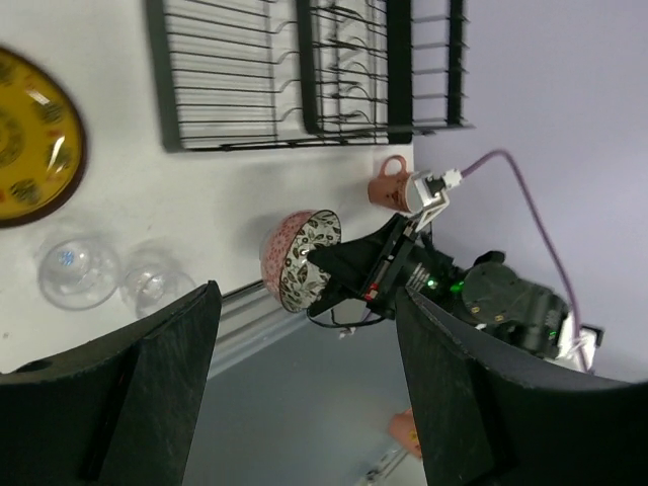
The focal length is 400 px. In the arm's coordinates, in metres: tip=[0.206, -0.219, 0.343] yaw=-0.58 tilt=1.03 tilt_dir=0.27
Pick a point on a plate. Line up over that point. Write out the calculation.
Plate: pixel (42, 129)
Where the gripper would land: (57, 219)
Error right in the picture ≈ -0.005 m
Error up in the picture ≈ 0.083 m
Picture right, in the arm's axes = (cos(yaw), sin(yaw)) = (cos(-0.58), sin(-0.58)) = (0.836, -0.548)
Picture up, in the arm's axes = (-sin(yaw), cos(yaw)) = (0.548, 0.836)
Move = error right · picture right + error up · picture up = -0.005 · (0.836, -0.548) + 0.083 · (0.548, 0.836) = (0.041, 0.072) m
Goal = tip + move = (0.206, -0.219) + (0.041, 0.072) = (0.247, -0.147) m
Distance to move = √(0.041² + 0.072²) = 0.083 m
Lined up before moving (within 0.02 m)? 0.083 ≥ 0.02, so no
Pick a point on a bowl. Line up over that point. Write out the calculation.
Bowl: pixel (296, 282)
Where the gripper would land: (57, 219)
Error right in the picture ≈ 0.196 m
Error up in the picture ≈ -0.077 m
Picture right, in the arm's axes = (cos(yaw), sin(yaw)) = (cos(-0.58), sin(-0.58)) = (0.836, -0.548)
Picture up, in the arm's axes = (-sin(yaw), cos(yaw)) = (0.548, 0.836)
Move = error right · picture right + error up · picture up = 0.196 · (0.836, -0.548) + (-0.077) · (0.548, 0.836) = (0.122, -0.172) m
Goal = tip + move = (0.206, -0.219) + (0.122, -0.172) = (0.328, -0.391) m
Distance to move = √(0.122² + (-0.172)²) = 0.211 m
Lined up before moving (within 0.02 m)? 0.211 ≥ 0.02, so no
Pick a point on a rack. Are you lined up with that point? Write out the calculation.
Rack: pixel (255, 73)
Where the gripper would land: (57, 219)
Error right in the picture ≈ 0.226 m
Error up in the picture ≈ 0.168 m
Picture right, in the arm's axes = (cos(yaw), sin(yaw)) = (cos(-0.58), sin(-0.58)) = (0.836, -0.548)
Picture up, in the arm's axes = (-sin(yaw), cos(yaw)) = (0.548, 0.836)
Move = error right · picture right + error up · picture up = 0.226 · (0.836, -0.548) + 0.168 · (0.548, 0.836) = (0.281, 0.017) m
Goal = tip + move = (0.206, -0.219) + (0.281, 0.017) = (0.487, -0.202) m
Distance to move = √(0.281² + 0.017²) = 0.282 m
Lined up (within 0.02 m)? 0.282 ≥ 0.02, so no
